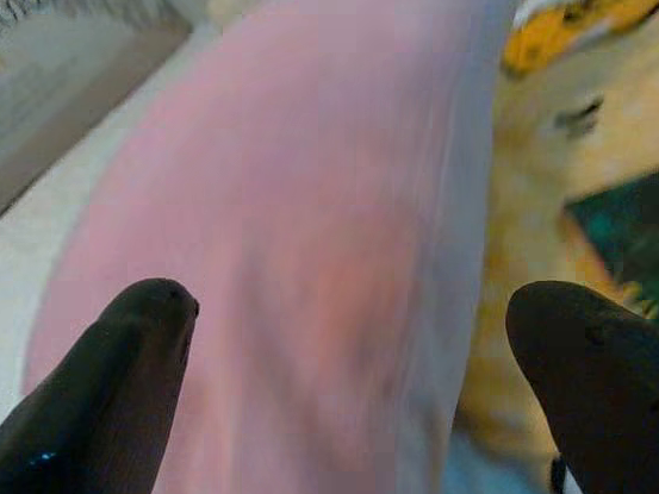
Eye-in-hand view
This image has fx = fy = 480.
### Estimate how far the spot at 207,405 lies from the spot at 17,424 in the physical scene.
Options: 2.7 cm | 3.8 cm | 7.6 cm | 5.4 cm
7.6 cm

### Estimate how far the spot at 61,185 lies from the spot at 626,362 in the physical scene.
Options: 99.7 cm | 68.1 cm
99.7 cm

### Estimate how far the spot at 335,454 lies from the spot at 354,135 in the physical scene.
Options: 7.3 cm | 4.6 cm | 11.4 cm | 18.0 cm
11.4 cm

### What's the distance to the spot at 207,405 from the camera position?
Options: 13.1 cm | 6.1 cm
13.1 cm

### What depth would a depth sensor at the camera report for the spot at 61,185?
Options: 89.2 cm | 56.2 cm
89.2 cm

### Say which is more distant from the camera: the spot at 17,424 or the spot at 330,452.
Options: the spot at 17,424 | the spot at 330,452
the spot at 330,452

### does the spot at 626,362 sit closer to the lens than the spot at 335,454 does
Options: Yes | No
Yes

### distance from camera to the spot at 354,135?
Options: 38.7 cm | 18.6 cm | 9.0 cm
18.6 cm

